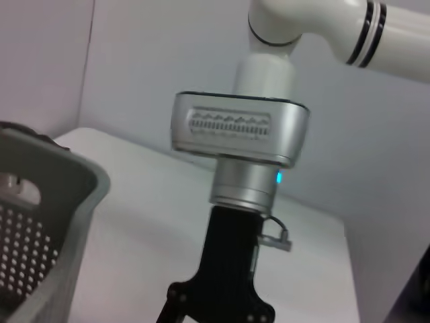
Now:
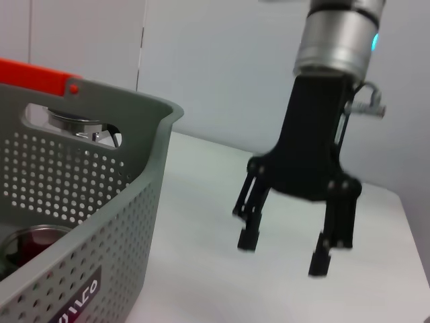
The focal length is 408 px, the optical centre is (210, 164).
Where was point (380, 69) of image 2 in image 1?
[338, 99]
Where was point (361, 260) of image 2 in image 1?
[299, 312]
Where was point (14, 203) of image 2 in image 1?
out of view
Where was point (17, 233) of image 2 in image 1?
out of view
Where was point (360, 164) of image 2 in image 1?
[310, 191]
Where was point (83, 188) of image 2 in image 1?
out of view
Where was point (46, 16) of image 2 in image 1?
out of view
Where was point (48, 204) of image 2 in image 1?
out of view
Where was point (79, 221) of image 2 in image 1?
out of view
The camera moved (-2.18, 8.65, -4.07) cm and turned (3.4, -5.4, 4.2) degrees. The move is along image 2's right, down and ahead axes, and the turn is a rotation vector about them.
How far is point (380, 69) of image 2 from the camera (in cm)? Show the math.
Same point in image 1: (338, 99)
Lens distortion: small
With the camera's turn undone = (338, 99) rotated by (-3.4, 5.4, -4.2) degrees = (376, 111)
Shift in y = 111 − 69 = 42 px
Pixels from centre = 111 − 164 = -53 px
Depth = (focal length × move down − pixels from centre × move ahead) ÷ shift = (408 × 8.65 − (-53) × (-4.07)) ÷ 42 = (3529.2 − 215.71) ÷ 42 = 3313.49 ÷ 42 = 78.9 cm
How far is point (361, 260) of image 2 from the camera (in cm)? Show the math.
Same point in image 1: (299, 312)
Lens distortion: small
With the camera's turn undone = (299, 312) rotated by (-3.4, 5.4, -4.2) degrees = (355, 336)
Shift in y = 336 − 260 = 76 px
Pixels from centre = 336 − 164 = 172 px
Depth = (focal length × move down − pixels from centre × move ahead) ÷ shift = (408 × 8.65 − 172 × (-4.07)) ÷ 76 = (3529.2 − (-700.04)) ÷ 76 = 4229.24 ÷ 76 = 55.6 cm
